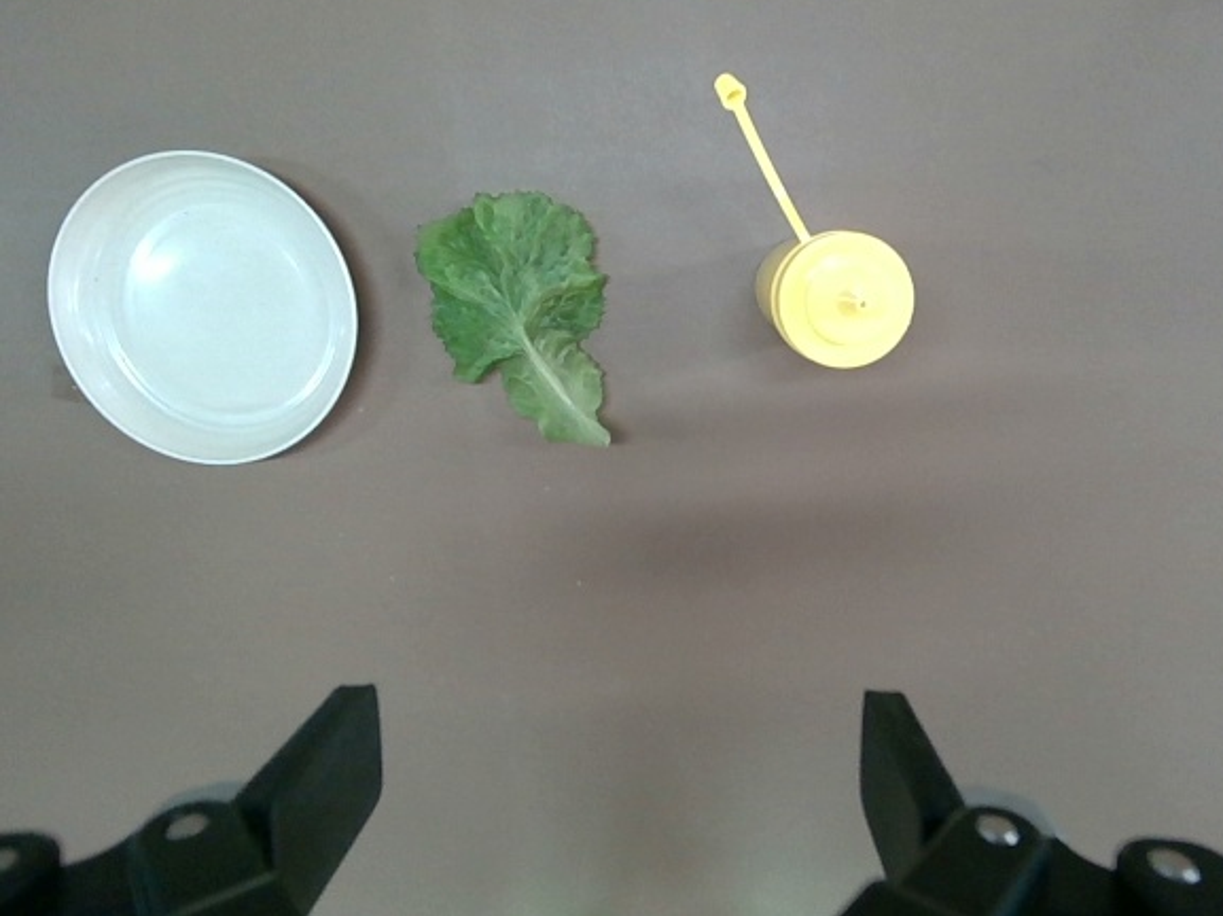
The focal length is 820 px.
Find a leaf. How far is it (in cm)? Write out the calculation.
Pixel: (511, 272)
Edges: (508, 193), (514, 405)
Apparent size = √((514 − 508)² + (405 − 193)²) = 212 px
True size ≈ 13.5 cm
Distance from the camera = focal length × true size / apparent size = 820 × 13.5 / 212 = 52.2 cm
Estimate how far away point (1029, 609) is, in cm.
56.6
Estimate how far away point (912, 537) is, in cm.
55.9
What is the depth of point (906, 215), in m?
0.519
